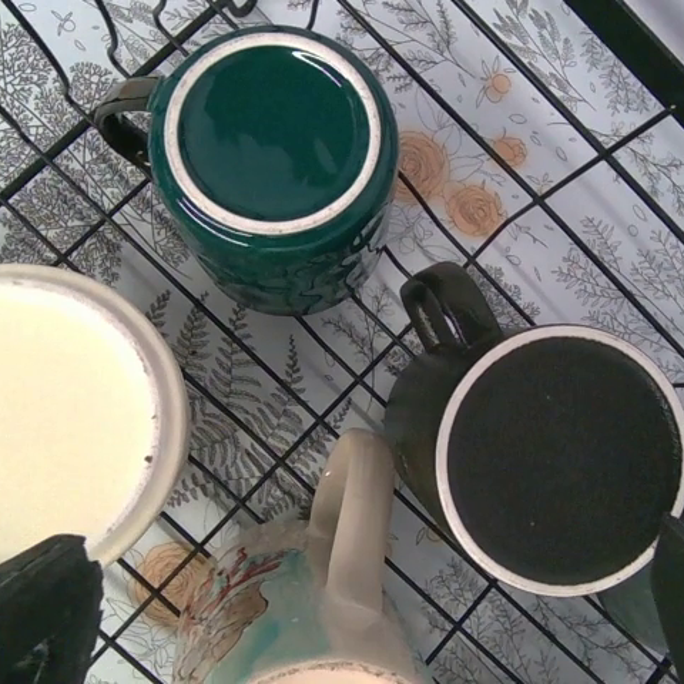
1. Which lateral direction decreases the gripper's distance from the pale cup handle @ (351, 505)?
left
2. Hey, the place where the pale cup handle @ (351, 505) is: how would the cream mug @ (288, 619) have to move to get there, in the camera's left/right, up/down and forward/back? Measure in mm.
right: 16 / up: 21 / forward: 41
